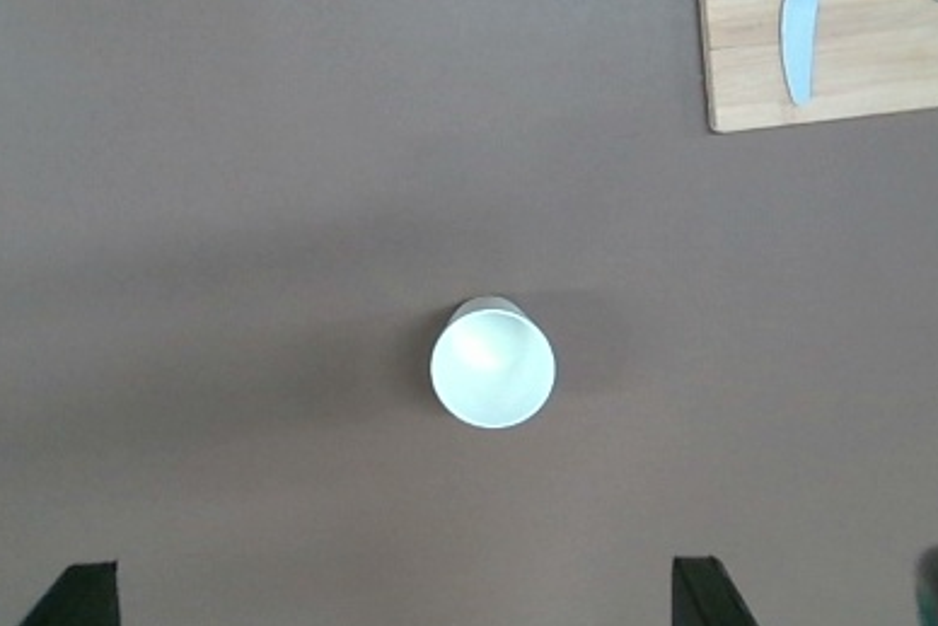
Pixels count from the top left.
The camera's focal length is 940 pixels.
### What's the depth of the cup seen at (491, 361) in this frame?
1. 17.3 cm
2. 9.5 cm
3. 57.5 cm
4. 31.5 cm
3.

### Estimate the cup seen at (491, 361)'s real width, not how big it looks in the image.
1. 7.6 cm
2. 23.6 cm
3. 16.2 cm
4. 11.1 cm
1.

